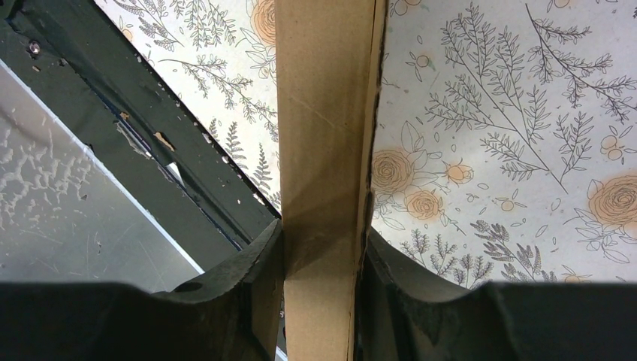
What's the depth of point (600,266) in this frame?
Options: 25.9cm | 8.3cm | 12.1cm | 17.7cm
25.9cm
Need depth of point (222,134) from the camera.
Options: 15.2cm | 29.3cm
29.3cm
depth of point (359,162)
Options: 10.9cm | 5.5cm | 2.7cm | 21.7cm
10.9cm
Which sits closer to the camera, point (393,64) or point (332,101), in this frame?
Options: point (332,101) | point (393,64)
point (332,101)
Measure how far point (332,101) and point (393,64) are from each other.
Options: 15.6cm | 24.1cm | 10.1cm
15.6cm
